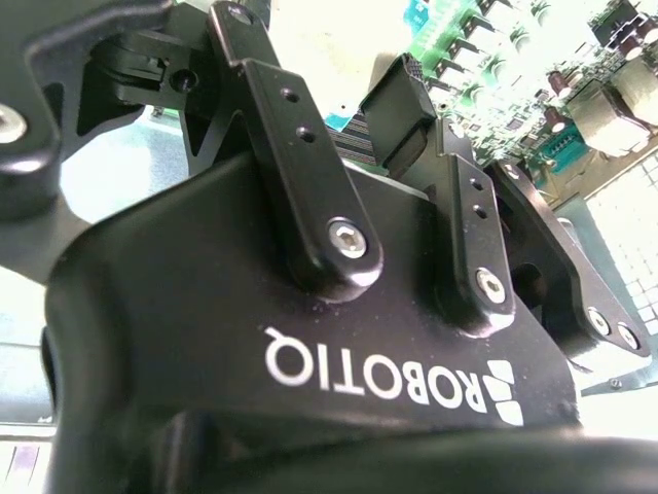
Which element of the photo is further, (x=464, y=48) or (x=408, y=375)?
(x=464, y=48)

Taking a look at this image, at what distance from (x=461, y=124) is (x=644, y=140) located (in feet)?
0.28

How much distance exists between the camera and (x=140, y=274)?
0.06 metres

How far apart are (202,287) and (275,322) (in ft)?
0.04

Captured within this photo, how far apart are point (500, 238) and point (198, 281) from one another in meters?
0.07

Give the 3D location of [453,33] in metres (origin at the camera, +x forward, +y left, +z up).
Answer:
(0.177, -0.056, 0.093)

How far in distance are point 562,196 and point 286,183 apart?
208 millimetres

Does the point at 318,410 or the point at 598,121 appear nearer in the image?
the point at 318,410

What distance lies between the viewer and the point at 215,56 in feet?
0.37

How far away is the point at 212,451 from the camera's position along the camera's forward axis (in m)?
0.05

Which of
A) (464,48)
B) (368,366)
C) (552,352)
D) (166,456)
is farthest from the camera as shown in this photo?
(464,48)

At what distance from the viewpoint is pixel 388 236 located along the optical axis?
92 millimetres

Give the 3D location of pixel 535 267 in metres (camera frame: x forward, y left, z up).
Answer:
(0.127, -0.065, -0.007)

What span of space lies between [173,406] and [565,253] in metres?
0.11

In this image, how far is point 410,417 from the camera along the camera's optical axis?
2.65 inches

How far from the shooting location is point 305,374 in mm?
63

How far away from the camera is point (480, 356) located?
0.08m

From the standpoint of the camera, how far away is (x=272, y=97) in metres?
0.09

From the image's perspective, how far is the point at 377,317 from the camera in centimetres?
7.7

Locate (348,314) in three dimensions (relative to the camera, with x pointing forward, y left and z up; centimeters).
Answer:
(7.3, -0.4, -1.2)

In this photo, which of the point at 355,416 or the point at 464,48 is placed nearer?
the point at 355,416

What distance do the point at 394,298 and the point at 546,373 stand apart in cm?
4.2

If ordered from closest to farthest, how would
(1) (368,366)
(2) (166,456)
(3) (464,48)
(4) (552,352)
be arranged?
(2) (166,456)
(1) (368,366)
(4) (552,352)
(3) (464,48)
